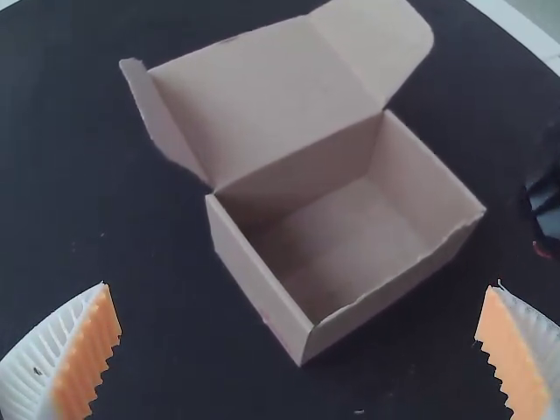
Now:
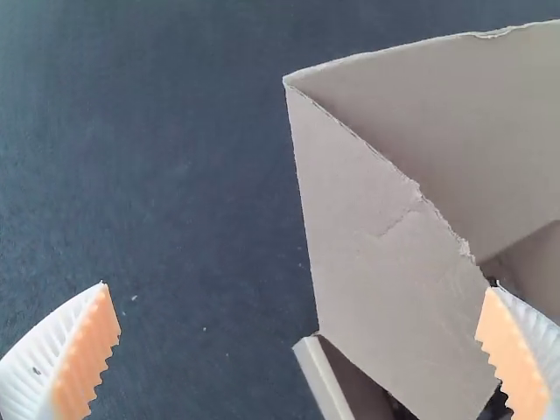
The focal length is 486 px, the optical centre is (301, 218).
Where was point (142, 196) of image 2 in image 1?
[105, 176]
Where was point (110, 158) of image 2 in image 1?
[82, 158]
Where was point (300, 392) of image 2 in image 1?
[224, 281]
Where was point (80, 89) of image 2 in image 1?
[57, 122]
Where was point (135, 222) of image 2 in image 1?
[101, 192]
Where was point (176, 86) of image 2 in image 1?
[123, 110]
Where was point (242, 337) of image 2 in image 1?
[179, 249]
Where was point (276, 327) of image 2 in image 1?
[202, 240]
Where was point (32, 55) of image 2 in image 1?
[20, 106]
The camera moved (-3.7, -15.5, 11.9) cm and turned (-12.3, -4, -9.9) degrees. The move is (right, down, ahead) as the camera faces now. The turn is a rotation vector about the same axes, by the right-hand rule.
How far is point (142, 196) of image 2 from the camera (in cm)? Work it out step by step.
Same point in image 1: (105, 176)
Lens distortion: too large to triangulate
Depth by eye ≈ 32.4 cm
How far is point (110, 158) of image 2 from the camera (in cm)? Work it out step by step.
Same point in image 1: (82, 158)
Lens distortion: too large to triangulate
Depth by eye ≈ 33.1 cm
